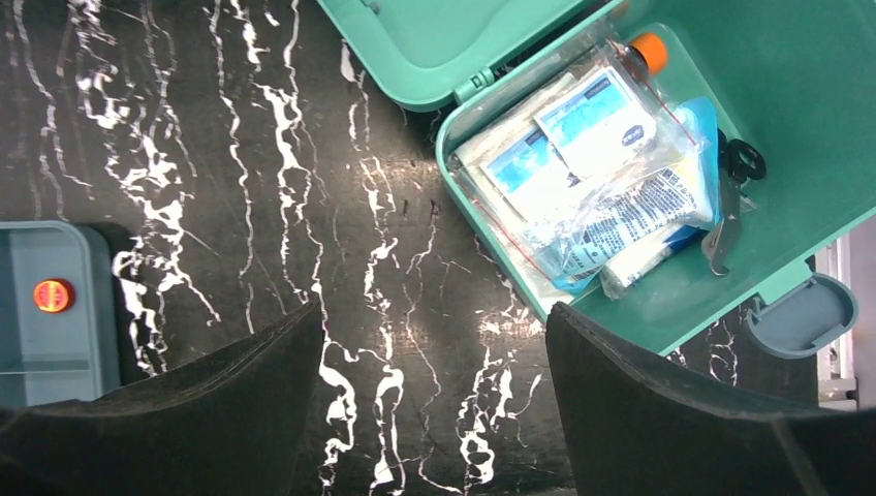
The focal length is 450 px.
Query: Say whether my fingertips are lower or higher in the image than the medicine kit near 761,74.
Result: Lower.
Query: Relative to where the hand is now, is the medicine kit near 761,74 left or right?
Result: Right.
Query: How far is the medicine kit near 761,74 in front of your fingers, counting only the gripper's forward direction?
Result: 7.4 in.
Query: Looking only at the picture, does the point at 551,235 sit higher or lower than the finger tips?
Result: Higher.
